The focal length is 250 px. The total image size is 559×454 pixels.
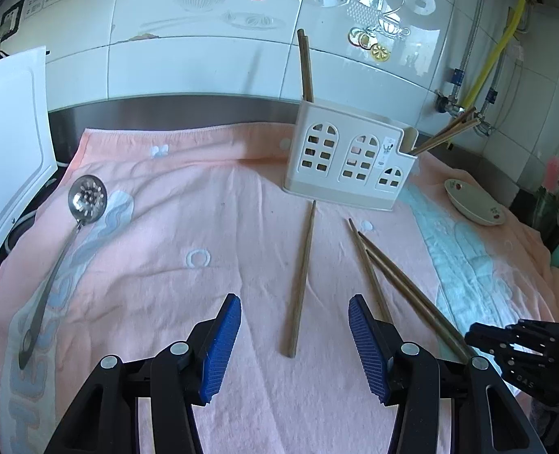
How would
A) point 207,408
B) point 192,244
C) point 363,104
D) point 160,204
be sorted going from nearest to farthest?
point 207,408, point 192,244, point 160,204, point 363,104

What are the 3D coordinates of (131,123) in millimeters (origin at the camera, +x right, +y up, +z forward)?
(-267, 187, 366)

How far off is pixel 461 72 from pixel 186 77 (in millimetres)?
573

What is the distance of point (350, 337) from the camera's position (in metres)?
0.208

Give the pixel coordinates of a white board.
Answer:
[3, 136]

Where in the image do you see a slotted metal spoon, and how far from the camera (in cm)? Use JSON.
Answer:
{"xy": [88, 198], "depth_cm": 25.3}

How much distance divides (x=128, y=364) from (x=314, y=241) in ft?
0.848

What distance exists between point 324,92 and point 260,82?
0.123 metres

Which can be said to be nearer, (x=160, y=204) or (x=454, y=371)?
(x=454, y=371)

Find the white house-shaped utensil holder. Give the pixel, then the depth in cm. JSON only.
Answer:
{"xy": [345, 157], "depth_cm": 33.5}

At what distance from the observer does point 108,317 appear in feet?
0.575

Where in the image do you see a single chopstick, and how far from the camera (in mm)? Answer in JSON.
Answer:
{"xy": [301, 283], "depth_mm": 248}

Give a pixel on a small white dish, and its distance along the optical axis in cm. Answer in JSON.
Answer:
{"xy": [474, 201], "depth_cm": 50.1}

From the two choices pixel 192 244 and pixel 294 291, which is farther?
pixel 192 244

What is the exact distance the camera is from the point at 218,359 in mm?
79

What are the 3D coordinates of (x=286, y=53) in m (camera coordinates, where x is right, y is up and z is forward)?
(0.008, 0.307, 0.365)

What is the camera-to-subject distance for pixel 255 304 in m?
0.222

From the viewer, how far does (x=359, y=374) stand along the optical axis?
0.179 m

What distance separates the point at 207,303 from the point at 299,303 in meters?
0.086

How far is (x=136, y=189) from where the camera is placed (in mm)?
316

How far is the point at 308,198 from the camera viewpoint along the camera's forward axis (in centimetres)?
37.8

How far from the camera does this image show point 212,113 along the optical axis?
15.48 inches
